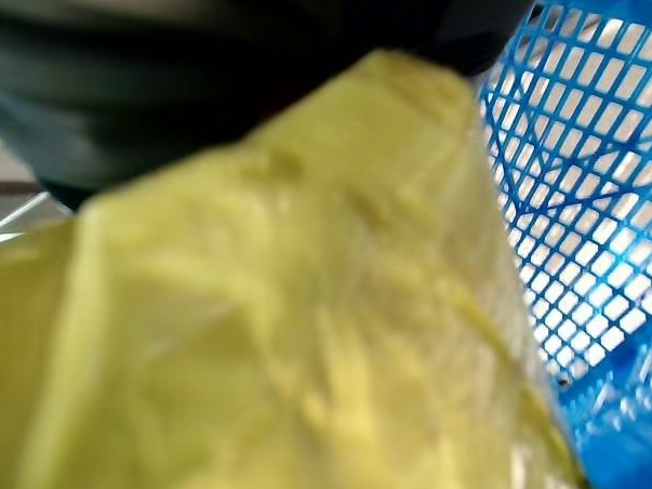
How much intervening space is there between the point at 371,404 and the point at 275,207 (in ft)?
0.182

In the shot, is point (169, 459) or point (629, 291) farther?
point (629, 291)

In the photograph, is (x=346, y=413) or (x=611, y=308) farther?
(x=611, y=308)

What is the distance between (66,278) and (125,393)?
3.3 cm

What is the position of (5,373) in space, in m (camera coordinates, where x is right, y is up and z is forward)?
(-0.076, -0.031, 0.078)

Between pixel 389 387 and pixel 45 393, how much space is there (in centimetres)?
8.2

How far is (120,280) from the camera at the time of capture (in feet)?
0.287

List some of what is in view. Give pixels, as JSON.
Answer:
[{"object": "bag", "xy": [291, 340]}, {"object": "blue mesh", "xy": [594, 201]}]

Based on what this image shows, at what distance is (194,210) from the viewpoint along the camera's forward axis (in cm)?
9.8

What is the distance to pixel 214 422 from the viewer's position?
0.261ft

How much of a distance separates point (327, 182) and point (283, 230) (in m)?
0.018

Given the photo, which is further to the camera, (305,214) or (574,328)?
(574,328)

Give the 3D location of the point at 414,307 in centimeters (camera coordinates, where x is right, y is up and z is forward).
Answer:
(2.3, -1.7, 9.0)

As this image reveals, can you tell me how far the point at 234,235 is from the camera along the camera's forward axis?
9.2 cm

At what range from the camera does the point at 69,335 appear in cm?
8.1

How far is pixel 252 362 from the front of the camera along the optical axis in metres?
0.084

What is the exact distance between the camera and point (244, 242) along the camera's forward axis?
91mm

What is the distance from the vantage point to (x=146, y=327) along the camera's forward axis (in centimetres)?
8.6
